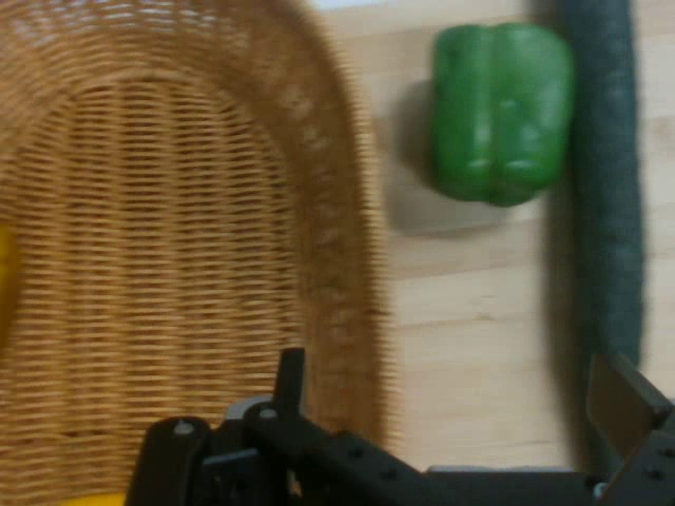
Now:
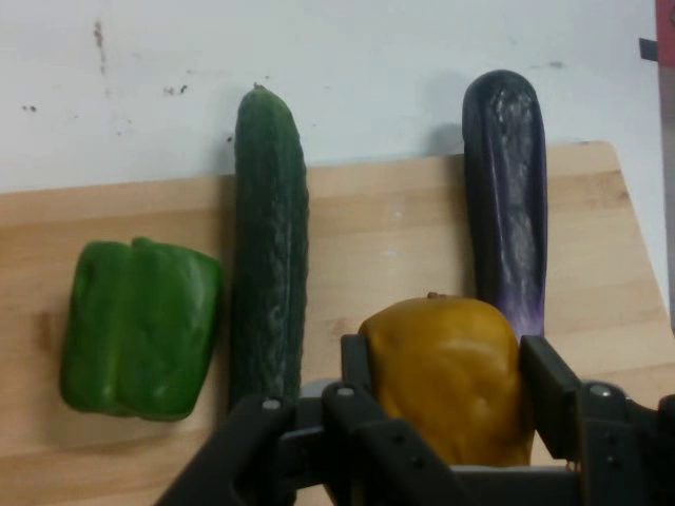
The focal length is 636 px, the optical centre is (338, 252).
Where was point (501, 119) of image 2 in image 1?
out of view
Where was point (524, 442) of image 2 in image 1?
out of view
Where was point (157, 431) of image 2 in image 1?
[491, 220]
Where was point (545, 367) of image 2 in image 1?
out of view
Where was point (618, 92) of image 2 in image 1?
out of view
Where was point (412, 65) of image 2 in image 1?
out of view
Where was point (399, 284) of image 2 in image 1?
out of view
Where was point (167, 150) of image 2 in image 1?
out of view
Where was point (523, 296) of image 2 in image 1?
out of view
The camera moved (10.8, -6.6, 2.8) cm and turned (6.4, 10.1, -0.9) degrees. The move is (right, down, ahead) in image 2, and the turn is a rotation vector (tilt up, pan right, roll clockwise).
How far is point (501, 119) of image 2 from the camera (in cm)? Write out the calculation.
Match in image 1: out of view, so can't triangulate
Estimated depth ≈ 34.7 cm
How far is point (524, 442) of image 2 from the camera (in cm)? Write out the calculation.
Match in image 1: out of view, so can't triangulate
Estimated depth ≈ 16.1 cm
